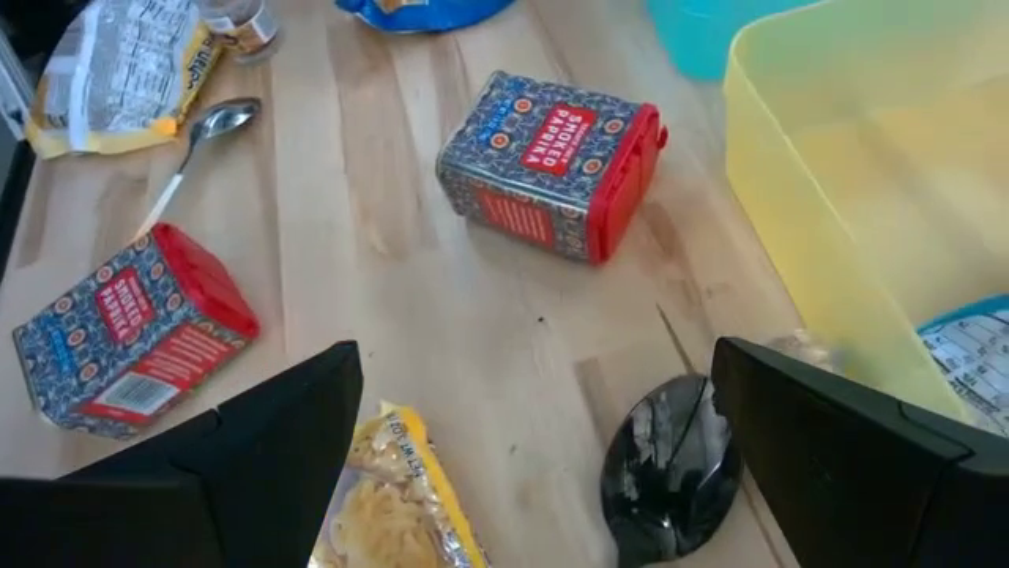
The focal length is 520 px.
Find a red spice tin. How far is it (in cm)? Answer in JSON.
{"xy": [547, 156], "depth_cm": 21.8}
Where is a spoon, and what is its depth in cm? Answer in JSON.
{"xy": [232, 112], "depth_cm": 33.2}
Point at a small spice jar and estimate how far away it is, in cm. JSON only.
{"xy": [249, 32], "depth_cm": 35.1}
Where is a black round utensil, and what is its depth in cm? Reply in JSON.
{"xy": [673, 463], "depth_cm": 17.5}
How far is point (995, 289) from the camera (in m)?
0.198
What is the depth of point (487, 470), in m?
0.208
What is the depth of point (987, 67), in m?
0.238
